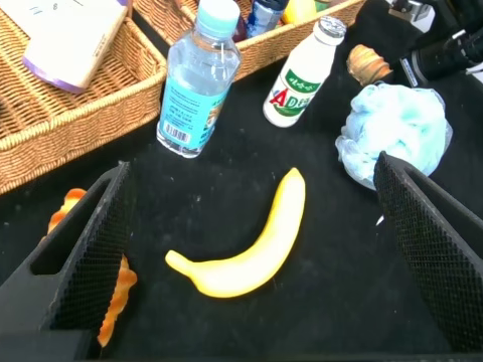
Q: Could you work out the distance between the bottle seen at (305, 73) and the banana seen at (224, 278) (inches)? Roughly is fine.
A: 9 in.
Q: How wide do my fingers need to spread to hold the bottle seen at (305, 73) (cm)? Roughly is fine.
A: 5 cm.
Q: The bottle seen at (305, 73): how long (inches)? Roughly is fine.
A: 6 in.
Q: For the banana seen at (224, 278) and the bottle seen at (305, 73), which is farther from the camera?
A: The bottle.
